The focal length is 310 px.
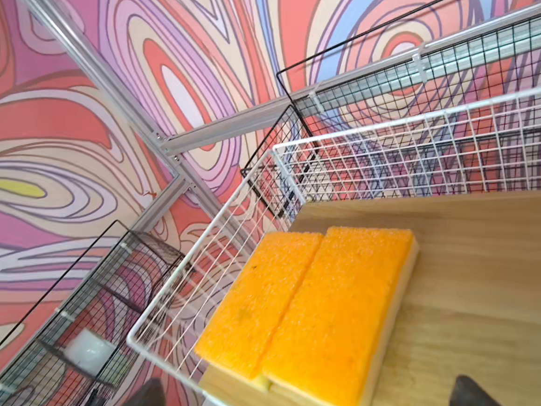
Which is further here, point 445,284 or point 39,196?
point 39,196

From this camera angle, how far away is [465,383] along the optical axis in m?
0.080

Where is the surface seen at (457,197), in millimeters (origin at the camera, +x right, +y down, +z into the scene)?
(146, -4, 228)

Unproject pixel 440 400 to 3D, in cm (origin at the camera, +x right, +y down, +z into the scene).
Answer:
(8.5, 9.2, 14.5)

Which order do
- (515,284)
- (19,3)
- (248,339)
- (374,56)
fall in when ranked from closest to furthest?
(515,284) → (248,339) → (374,56) → (19,3)

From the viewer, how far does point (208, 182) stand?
844 mm

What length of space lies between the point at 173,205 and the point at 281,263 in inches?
24.13

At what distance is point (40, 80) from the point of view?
0.658 m

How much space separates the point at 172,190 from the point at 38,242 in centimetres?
27.2

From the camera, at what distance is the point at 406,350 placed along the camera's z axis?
0.171 meters

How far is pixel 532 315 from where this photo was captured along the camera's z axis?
146mm

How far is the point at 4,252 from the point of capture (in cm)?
60.9

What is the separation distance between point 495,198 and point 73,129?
0.747 meters

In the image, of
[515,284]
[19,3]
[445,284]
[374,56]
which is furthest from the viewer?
[19,3]

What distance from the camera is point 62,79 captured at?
68.3 centimetres

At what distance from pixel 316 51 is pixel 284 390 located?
0.422 meters

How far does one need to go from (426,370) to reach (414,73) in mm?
314

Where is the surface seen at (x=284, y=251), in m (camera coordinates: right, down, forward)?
(0.013, 0.039, 0.268)

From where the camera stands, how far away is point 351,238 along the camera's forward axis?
23.4 cm

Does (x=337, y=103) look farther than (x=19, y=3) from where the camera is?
No

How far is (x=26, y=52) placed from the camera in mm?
648

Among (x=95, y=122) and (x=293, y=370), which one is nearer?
(x=293, y=370)

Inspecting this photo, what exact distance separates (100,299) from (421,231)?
66.6cm
